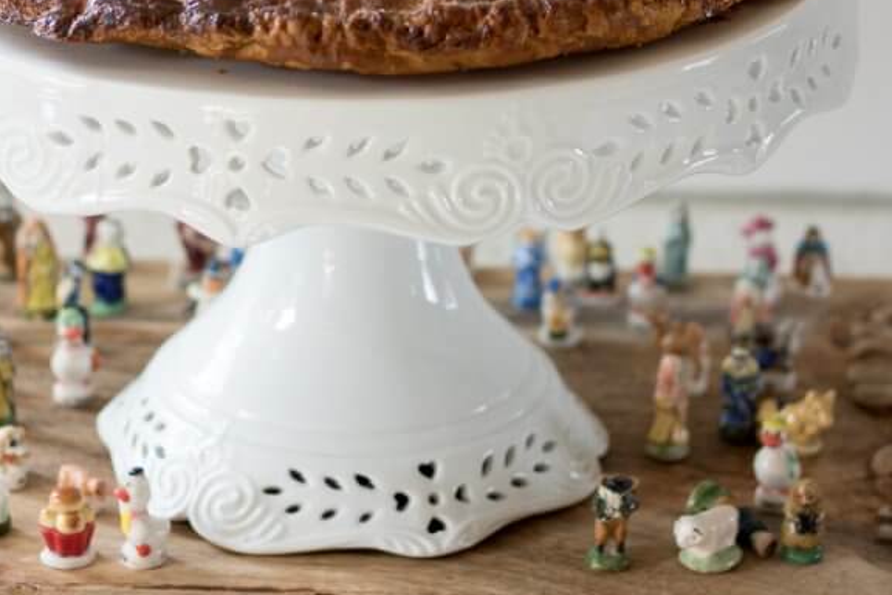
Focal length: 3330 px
(1) Give me the range from the camera to the cake stand top plate. Use millimeters. Answer in a sentence.
Solution: The distance from the camera to the cake stand top plate comes out to 918 millimeters.
(2) distance camera the white figurine seen at (141, 524)
Use millimeters. Answer in a sentence.
Solution: The camera sees the white figurine seen at (141, 524) at a depth of 1017 millimeters.
(3) Is the camera more than 1700 millimeters away from the point at (494, 130)? Write 1 for yes and 0 for no.
Solution: 0
